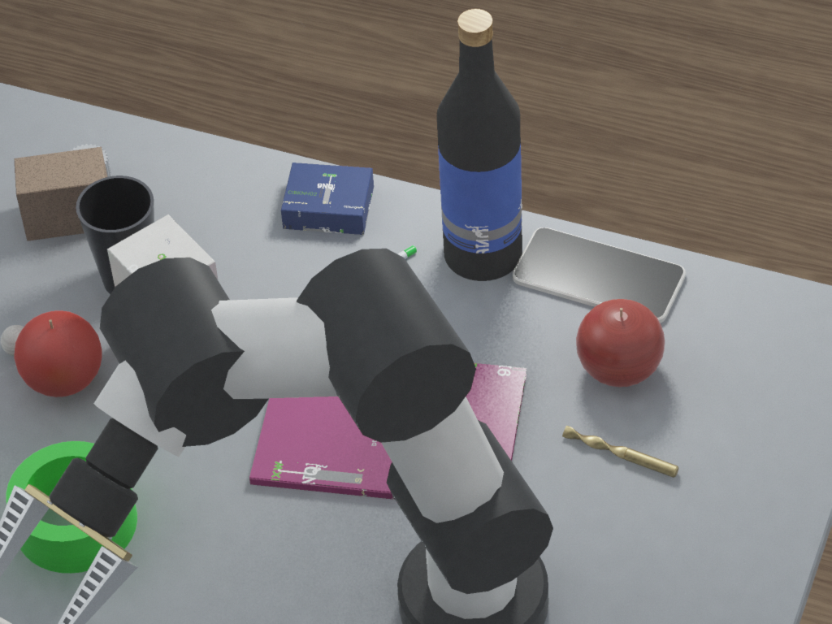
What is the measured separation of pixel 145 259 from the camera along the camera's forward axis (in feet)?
7.413

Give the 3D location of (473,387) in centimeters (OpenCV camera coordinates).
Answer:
(5.2, 7.0, 229.3)

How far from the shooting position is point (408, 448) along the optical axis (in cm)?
189.2

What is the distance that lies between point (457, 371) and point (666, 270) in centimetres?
60.6

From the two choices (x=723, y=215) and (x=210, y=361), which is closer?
(x=210, y=361)

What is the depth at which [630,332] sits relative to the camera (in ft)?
7.372

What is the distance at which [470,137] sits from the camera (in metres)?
2.248

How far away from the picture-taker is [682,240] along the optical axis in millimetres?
3458

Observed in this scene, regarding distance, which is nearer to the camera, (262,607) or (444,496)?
(444,496)

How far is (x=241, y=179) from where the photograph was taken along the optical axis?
2.492 m

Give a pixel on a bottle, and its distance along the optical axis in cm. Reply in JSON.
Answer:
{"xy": [479, 161], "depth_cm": 226.6}

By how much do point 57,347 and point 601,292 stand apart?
1.680 ft

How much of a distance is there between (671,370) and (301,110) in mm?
1450

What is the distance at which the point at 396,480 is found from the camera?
2038 millimetres

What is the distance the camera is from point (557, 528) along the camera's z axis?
7.210 feet

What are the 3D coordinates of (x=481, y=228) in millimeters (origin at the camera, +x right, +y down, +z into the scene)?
(61, -78, 2334)

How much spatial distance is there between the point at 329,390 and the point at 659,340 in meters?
0.515
